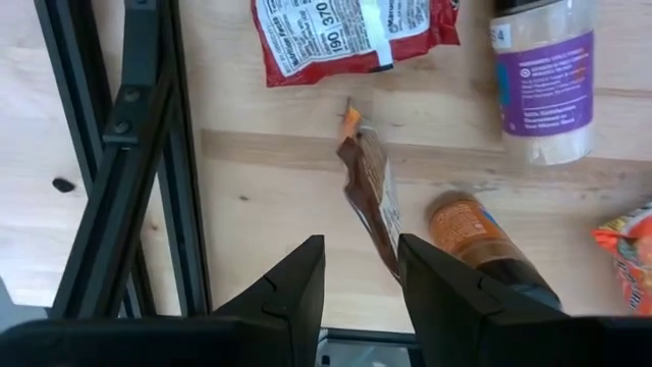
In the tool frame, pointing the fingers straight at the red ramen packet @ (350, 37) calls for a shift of 0.1 cm right and 7.1 cm up.
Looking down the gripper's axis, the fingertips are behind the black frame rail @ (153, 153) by 8.8 cm.
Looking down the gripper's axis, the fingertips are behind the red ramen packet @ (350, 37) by 9.7 cm.
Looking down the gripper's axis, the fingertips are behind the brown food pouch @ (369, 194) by 3.0 cm.
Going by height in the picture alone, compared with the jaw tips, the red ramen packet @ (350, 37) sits higher.
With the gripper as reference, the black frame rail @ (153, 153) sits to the left.
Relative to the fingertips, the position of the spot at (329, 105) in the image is higher.
